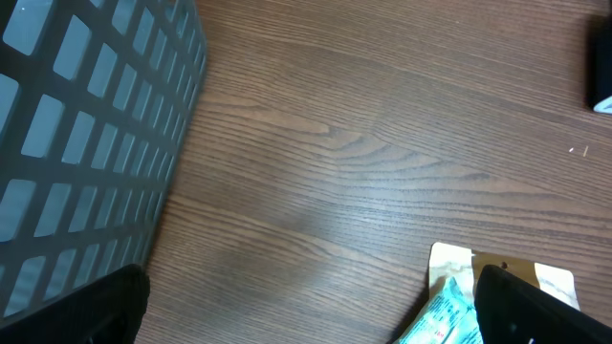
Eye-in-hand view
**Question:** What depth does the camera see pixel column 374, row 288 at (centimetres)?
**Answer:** approx. 33.0 cm

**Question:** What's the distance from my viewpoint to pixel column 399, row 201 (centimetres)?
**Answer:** approx. 34.3 cm

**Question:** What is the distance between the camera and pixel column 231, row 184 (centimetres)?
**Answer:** approx. 34.1 cm

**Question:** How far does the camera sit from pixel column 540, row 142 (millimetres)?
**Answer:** approx. 355 mm

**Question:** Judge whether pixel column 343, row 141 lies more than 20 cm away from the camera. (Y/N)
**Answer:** Y

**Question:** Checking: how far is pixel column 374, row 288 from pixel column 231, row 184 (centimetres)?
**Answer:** approx. 18.9 cm

